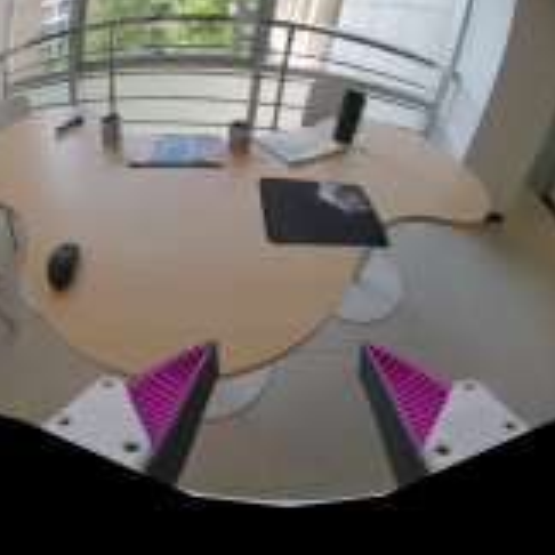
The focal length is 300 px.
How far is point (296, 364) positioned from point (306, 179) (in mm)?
772

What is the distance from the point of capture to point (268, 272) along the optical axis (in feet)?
1.845

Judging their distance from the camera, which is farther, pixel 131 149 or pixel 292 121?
pixel 292 121

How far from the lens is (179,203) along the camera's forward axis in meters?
0.651

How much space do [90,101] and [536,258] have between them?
4244mm

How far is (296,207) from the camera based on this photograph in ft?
2.325

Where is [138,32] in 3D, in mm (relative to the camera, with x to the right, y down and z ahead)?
(-1015, -1653, 1378)

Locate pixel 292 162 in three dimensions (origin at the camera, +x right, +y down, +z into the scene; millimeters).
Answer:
(45, -338, 843)

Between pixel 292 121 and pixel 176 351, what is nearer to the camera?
pixel 176 351

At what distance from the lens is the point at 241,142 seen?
81.6 centimetres

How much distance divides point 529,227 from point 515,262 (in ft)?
3.351

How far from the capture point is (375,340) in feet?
4.471

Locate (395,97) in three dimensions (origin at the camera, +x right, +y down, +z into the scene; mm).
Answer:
(964, -1432, 1975)

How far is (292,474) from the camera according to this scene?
920 millimetres

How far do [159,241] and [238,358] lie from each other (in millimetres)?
289

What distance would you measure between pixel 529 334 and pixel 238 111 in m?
2.681

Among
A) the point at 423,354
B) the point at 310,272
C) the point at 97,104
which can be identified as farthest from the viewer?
the point at 97,104

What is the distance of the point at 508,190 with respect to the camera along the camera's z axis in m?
2.038

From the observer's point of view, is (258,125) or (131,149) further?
(258,125)

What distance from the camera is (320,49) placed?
1625mm

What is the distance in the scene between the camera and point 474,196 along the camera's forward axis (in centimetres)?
95.1

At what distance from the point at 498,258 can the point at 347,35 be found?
207.6 centimetres

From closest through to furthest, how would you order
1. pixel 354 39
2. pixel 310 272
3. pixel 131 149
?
pixel 310 272
pixel 131 149
pixel 354 39
